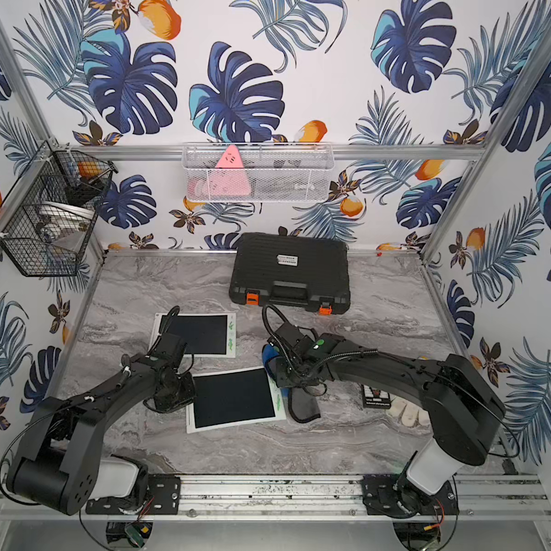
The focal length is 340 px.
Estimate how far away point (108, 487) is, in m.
0.569
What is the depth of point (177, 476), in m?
0.789
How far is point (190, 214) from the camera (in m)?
1.159
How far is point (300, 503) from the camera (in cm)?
75.4
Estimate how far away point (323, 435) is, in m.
0.849
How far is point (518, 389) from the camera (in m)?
0.848
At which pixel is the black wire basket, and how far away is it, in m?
(46, 227), 0.848 m
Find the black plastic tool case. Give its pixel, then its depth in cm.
(280, 270), 110.9 cm
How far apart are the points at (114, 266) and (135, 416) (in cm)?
55.4
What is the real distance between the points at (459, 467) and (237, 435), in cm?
48.3
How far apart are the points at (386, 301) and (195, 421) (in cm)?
70.0
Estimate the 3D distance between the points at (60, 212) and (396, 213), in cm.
100.9
